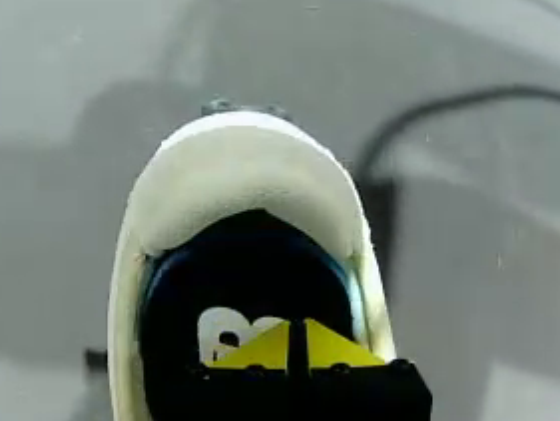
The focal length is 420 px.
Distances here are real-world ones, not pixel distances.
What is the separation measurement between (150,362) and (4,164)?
13.6 centimetres

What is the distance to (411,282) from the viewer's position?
202 millimetres

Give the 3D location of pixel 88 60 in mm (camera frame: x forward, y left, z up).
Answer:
(182, 94, 71)

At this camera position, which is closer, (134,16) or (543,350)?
(134,16)

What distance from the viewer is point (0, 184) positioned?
6.76 inches

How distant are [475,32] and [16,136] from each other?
259 millimetres

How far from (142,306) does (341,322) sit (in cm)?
5.0

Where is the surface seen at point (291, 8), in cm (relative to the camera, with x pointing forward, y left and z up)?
(20.1, -0.6, 10.3)

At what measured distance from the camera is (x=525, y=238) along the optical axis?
0.706 feet

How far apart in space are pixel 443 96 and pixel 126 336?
0.634ft

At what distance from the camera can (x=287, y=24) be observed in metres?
0.200

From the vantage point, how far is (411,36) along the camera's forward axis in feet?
0.691

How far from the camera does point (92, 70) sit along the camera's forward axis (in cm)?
18.2

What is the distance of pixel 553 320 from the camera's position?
21.6 centimetres

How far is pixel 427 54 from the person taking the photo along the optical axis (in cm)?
21.1

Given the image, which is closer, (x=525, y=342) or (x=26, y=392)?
(x=26, y=392)
